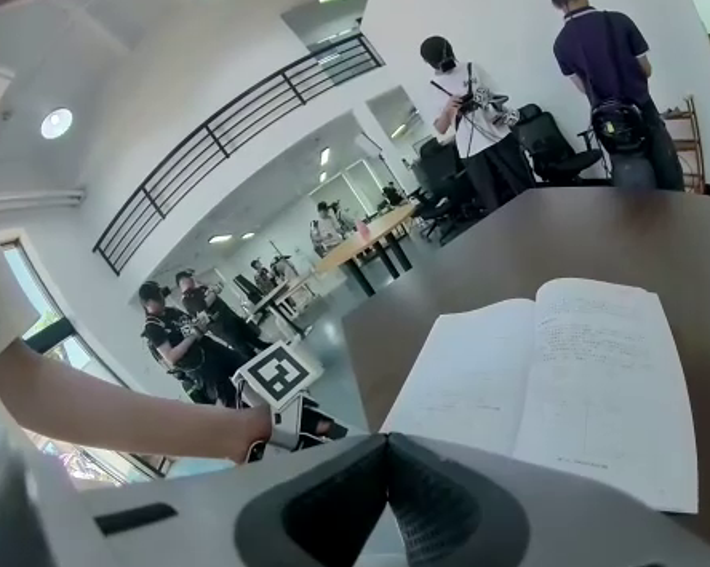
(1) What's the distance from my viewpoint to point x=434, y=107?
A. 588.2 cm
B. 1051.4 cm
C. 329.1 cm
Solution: C
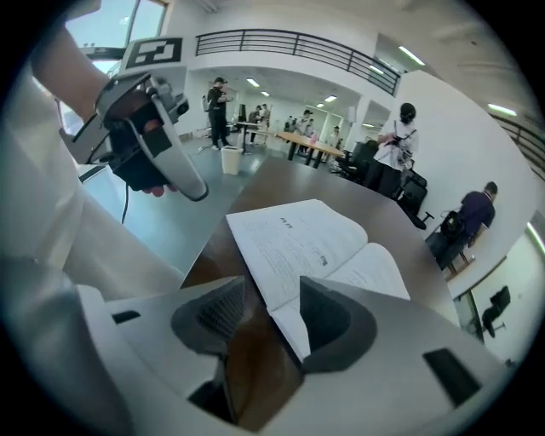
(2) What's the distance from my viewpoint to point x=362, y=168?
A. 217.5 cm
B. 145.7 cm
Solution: A
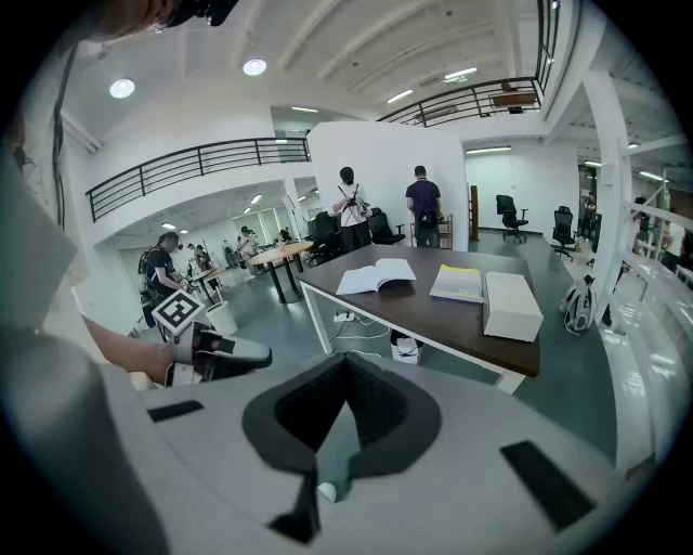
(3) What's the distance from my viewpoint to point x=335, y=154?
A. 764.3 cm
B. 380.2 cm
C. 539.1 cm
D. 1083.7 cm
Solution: B
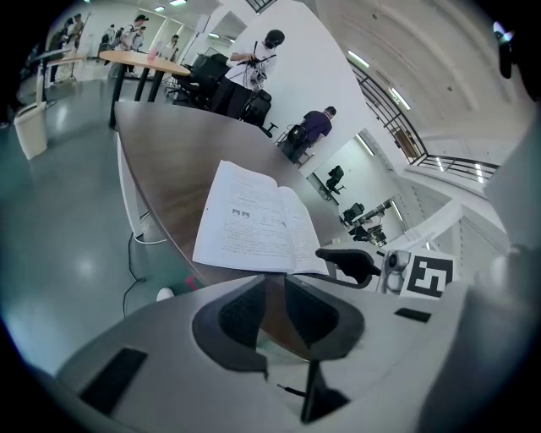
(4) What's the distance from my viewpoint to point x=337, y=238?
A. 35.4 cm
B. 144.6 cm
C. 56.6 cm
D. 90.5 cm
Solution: C
